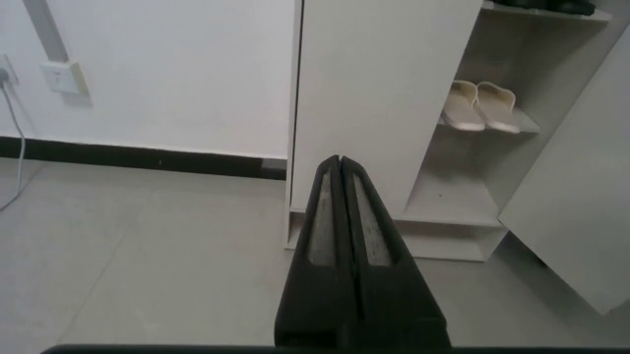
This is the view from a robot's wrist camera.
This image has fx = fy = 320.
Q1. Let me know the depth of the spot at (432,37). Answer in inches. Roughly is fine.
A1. Around 16 in

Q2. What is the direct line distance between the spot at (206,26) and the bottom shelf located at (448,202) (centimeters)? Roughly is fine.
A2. Around 62 cm

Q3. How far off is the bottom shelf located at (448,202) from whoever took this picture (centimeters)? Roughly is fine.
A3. Around 68 cm

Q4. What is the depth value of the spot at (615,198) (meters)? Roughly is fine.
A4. Around 0.46 m

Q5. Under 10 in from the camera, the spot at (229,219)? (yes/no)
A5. No

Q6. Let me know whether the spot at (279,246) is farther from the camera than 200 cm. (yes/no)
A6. No

